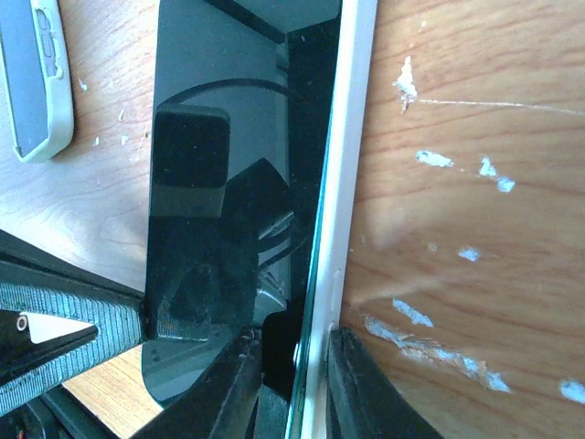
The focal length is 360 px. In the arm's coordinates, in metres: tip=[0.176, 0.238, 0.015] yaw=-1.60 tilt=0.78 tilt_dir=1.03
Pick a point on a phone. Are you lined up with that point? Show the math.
Phone: at (257, 258)
Going straight down, the gripper lands at: (297, 339)
Offset right in the image ≈ -0.008 m
Offset up in the image ≈ 0.022 m
Image right, in the arm's axes = (cos(yaw), sin(yaw)) = (cos(-1.60), sin(-1.60)) = (-0.029, -1.000)
Image up, in the arm's axes = (-sin(yaw), cos(yaw)) = (1.000, -0.029)
Move = offset right × image right + offset up × image up = -0.008 × (-0.029, -1.000) + 0.022 × (1.000, -0.029) = (0.022, 0.007) m
Goal = tip + move = (0.176, 0.238) + (0.022, 0.007) = (0.198, 0.245) m
Distance to move = √(0.022² + 0.007²) = 0.023 m
Lined up (within 0.02 m)? 0.023 ≥ 0.02, so no
